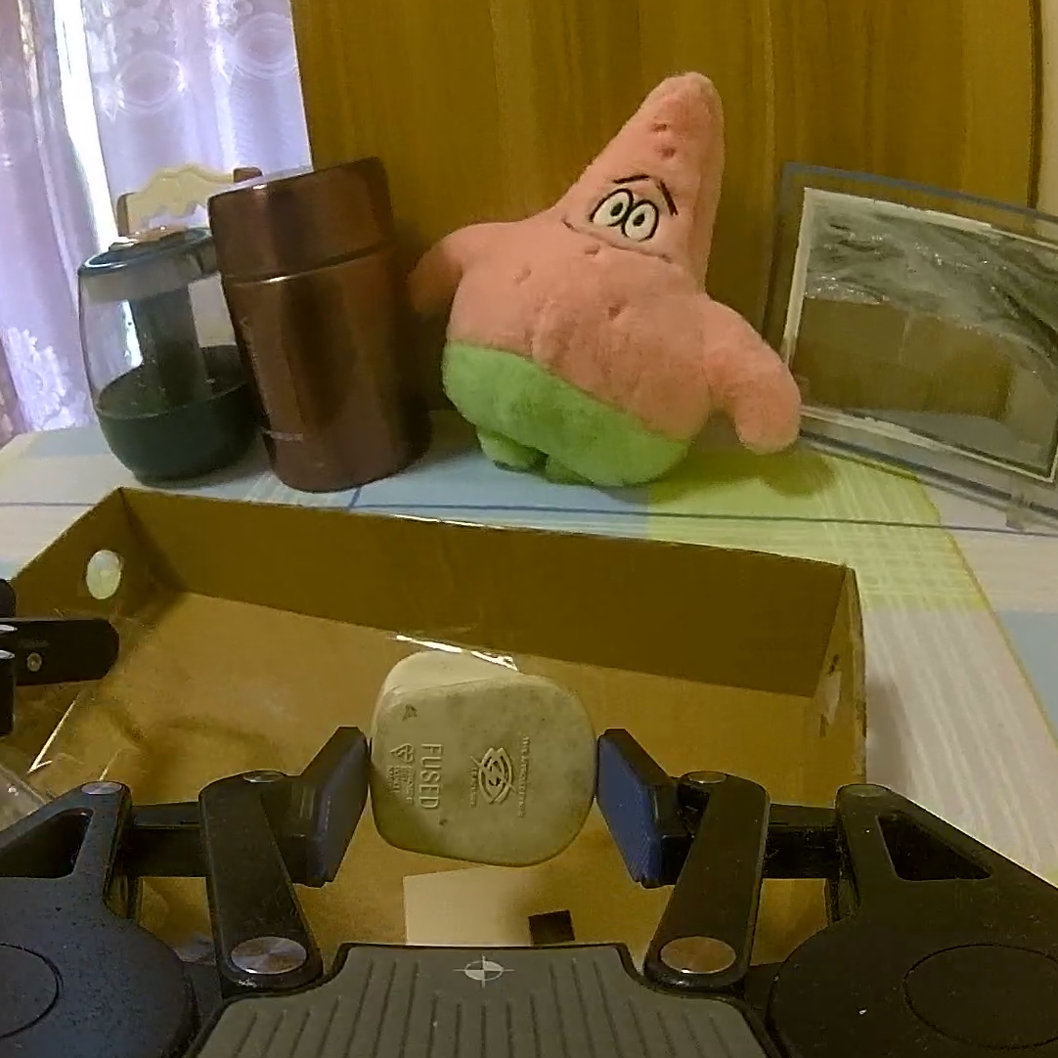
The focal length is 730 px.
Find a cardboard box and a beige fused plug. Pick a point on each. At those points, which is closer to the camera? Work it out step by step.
Cardboard box: at (264, 623), depth ≈ 33.4 cm
Beige fused plug: at (481, 750), depth ≈ 13.3 cm
Comparison: 13.3 < 33.4
Closer: beige fused plug
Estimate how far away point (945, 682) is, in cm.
26.1
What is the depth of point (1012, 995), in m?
0.042
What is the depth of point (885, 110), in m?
0.343
